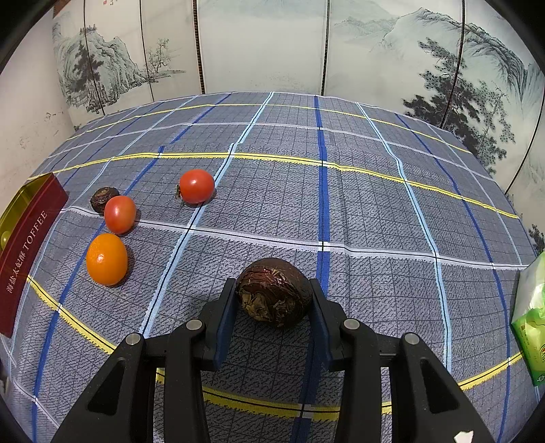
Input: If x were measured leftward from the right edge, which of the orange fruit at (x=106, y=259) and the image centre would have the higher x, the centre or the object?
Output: the object
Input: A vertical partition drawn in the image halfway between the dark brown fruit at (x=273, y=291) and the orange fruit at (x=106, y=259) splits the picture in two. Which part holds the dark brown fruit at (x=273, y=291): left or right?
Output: right
